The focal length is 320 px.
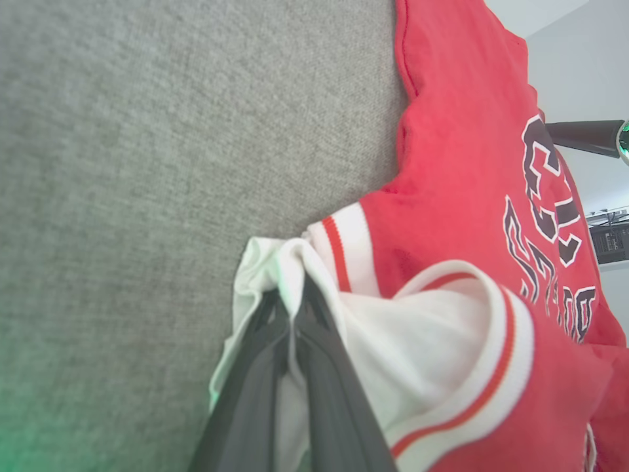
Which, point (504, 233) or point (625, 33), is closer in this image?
point (504, 233)

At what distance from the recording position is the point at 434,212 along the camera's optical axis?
0.118 m

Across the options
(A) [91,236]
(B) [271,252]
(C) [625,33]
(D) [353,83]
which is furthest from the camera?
(C) [625,33]

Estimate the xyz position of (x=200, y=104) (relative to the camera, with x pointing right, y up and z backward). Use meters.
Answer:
(-0.026, 0.031, -0.072)

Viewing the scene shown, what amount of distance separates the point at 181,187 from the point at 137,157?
10 mm

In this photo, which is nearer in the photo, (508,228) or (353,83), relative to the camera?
(353,83)

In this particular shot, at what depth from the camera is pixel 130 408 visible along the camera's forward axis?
0.202 feet

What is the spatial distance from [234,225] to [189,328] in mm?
25

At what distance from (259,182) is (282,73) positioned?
3.3cm

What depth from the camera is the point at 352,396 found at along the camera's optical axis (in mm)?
62

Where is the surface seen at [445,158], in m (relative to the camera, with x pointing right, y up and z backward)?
(0.051, 0.030, -0.127)

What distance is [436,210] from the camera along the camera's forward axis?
0.119 m

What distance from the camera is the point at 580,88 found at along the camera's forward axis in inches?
25.60

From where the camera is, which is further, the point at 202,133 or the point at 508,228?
the point at 508,228

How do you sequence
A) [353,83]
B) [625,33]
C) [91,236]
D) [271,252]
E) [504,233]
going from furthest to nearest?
[625,33] → [504,233] → [353,83] → [271,252] → [91,236]

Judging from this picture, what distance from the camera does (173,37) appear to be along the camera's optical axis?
0.069 metres

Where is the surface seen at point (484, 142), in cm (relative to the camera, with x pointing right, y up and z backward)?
(7.9, 4.4, -15.4)

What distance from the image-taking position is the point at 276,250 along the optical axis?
8.0cm

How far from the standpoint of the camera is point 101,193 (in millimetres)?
59

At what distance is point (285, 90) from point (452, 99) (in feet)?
0.277

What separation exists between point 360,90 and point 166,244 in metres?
0.079

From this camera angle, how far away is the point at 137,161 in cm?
6.3

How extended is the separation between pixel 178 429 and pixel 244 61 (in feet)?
0.288
